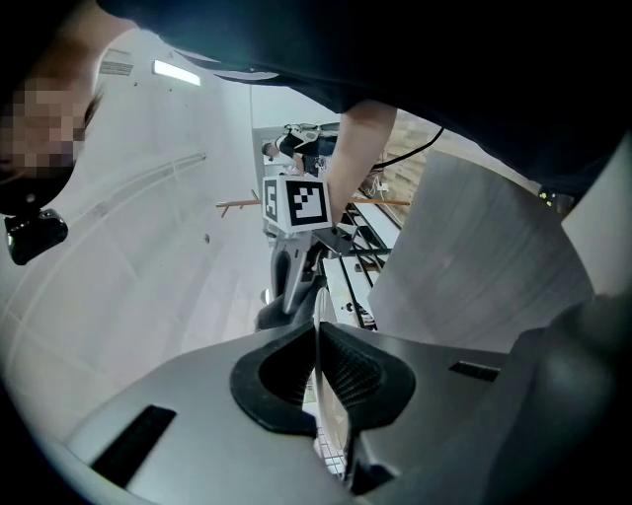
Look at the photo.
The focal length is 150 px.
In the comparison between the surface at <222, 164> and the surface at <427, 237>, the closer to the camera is the surface at <427, 237>.
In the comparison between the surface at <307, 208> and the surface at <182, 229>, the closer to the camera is the surface at <307, 208>.
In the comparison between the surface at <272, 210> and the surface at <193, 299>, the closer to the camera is the surface at <272, 210>.
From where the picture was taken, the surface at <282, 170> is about 16.7 feet away.
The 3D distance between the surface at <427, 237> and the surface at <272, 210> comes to 1.6 feet.
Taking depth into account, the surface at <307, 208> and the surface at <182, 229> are 12.0 feet apart.
